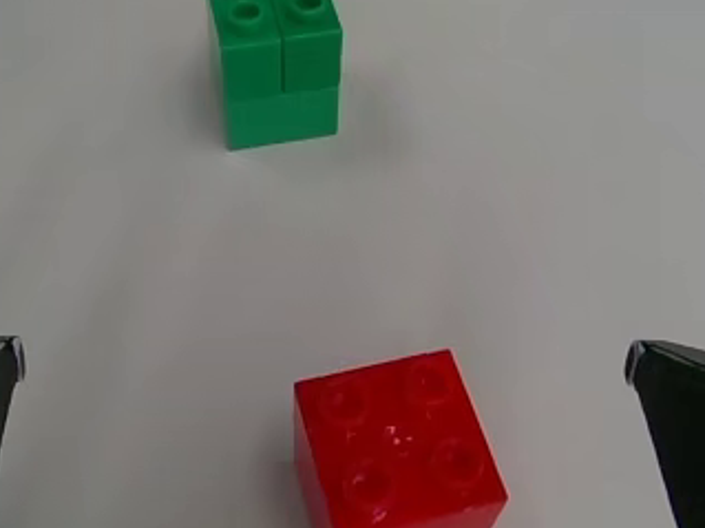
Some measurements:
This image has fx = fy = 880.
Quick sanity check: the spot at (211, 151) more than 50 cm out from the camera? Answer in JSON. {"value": false}
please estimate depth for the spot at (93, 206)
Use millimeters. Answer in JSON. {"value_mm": 224}
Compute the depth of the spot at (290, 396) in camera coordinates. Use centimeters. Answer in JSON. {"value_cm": 19.5}
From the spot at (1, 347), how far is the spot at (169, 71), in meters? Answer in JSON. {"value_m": 0.174}
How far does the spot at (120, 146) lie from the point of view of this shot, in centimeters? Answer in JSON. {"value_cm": 23.6}
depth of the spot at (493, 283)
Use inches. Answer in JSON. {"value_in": 8.6}
